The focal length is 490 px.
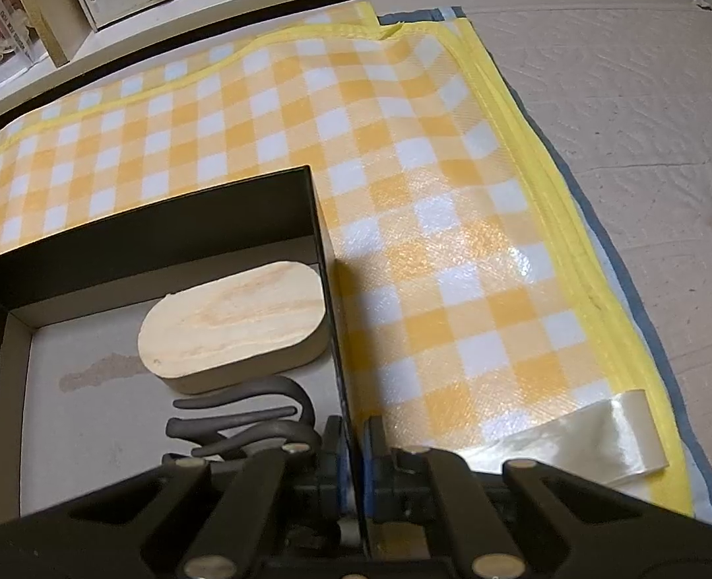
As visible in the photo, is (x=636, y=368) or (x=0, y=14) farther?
(x=0, y=14)

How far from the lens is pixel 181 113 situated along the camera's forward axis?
1.042 feet

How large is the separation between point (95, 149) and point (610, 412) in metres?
0.35

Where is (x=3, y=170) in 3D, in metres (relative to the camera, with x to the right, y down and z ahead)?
(-0.283, -0.098, 0.314)

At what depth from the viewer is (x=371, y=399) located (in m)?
0.21

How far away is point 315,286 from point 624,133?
239 millimetres

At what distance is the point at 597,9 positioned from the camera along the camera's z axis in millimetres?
367

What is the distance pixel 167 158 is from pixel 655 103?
353 millimetres

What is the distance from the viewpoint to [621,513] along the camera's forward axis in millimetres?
67

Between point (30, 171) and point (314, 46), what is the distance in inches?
9.10

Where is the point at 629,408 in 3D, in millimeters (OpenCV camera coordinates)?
(100, 43, 157)

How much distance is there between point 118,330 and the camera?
243 mm

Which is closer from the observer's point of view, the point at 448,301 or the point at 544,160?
the point at 448,301

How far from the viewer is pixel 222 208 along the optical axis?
8.14 inches

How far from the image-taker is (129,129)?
0.32 metres

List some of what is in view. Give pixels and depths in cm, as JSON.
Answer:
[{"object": "tape strip", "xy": [565, 442], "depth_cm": 16.4}, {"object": "oval wooden block", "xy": [233, 313], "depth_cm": 21.6}]

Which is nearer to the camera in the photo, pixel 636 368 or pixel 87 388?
pixel 636 368

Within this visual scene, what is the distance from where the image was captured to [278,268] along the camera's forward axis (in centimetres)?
22.4
